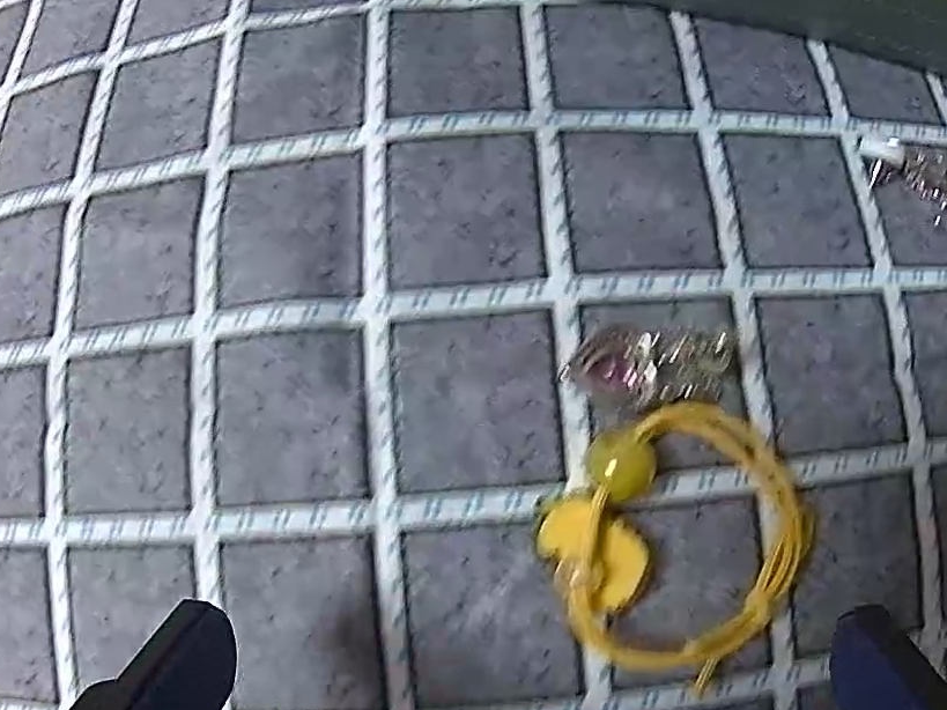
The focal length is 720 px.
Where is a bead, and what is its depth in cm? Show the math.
Pixel: (621, 459)
Endpoints: (589, 450), (653, 480)
Size in pixels = √((653 − 589)² + (480 − 450)²) = 71 px
Real size ≈ 1.4 cm
Depth = focal length × real size ÷ size in pixels = 720 × 1.4 ÷ 71 = 14.2 cm
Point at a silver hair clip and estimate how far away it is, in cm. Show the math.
Pixel: (627, 365)
Endpoints: (567, 365), (727, 372)
Size in pixels = √((727 − 567)² + (372 − 365)²) = 160 px
Real size ≈ 3.4 cm
Depth = focal length × real size ÷ size in pixels = 720 × 3.4 ÷ 160 = 15.3 cm
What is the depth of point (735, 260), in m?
0.153
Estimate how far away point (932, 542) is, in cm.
14.2
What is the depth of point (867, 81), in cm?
16.7
